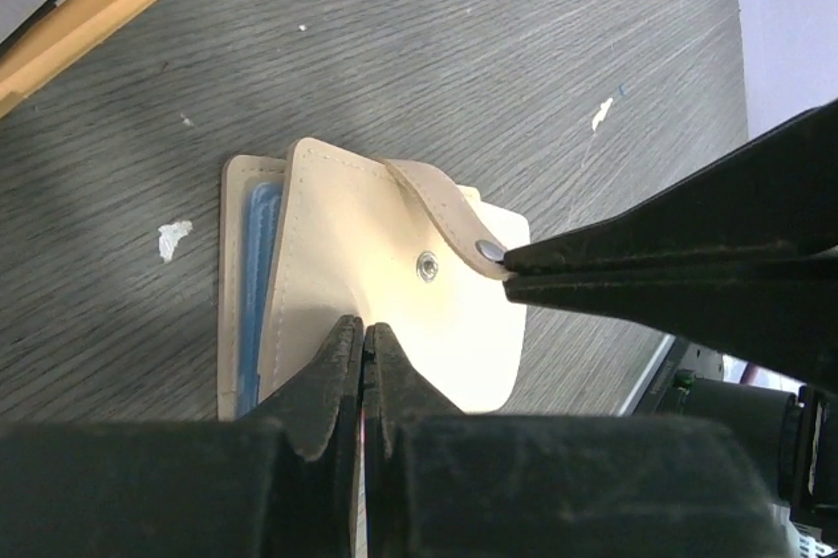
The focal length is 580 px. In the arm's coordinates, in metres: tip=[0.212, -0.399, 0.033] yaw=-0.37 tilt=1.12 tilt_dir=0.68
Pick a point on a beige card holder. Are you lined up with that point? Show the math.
Beige card holder: pixel (391, 239)
Going straight down, the gripper lands at: (360, 332)
Error right in the picture ≈ 0.010 m
Error up in the picture ≈ 0.024 m
Picture right, in the arm's axes = (cos(yaw), sin(yaw)) = (cos(-0.37), sin(-0.37)) = (0.932, -0.362)
Picture up, in the arm's axes = (-sin(yaw), cos(yaw)) = (0.362, 0.932)
Move = error right × picture right + error up × picture up = 0.010 × (0.932, -0.362) + 0.024 × (0.362, 0.932) = (0.018, 0.019) m
Goal = tip + move = (0.212, -0.399) + (0.018, 0.019) = (0.230, -0.380) m
Length of the move = √(0.018² + 0.019²) = 0.026 m
Lined up (within 0.02 m)? 0.026 ≥ 0.02, so no
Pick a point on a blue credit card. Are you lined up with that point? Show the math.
Blue credit card: pixel (263, 207)
Going straight down, the gripper lands at: (360, 332)
Error right in the picture ≈ -0.022 m
Error up in the picture ≈ 0.031 m
Picture right, in the arm's axes = (cos(yaw), sin(yaw)) = (cos(-0.37), sin(-0.37)) = (0.932, -0.362)
Picture up, in the arm's axes = (-sin(yaw), cos(yaw)) = (0.362, 0.932)
Move = error right × picture right + error up × picture up = -0.022 × (0.932, -0.362) + 0.031 × (0.362, 0.932) = (-0.009, 0.037) m
Goal = tip + move = (0.212, -0.399) + (-0.009, 0.037) = (0.203, -0.362) m
Length of the move = √((-0.009)² + 0.037²) = 0.038 m
Lined up (within 0.02 m)? 0.038 ≥ 0.02, so no
